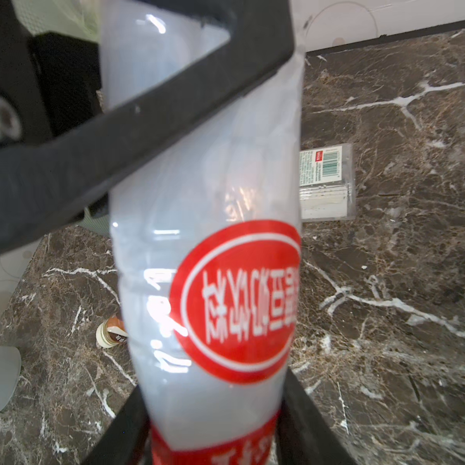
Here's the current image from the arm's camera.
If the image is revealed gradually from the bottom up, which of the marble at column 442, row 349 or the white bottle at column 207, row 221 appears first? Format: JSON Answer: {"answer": "the marble"}
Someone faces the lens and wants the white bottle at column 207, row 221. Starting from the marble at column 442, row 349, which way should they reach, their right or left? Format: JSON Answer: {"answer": "right"}
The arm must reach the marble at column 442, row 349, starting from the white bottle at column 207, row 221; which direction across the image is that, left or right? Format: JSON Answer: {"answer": "right"}
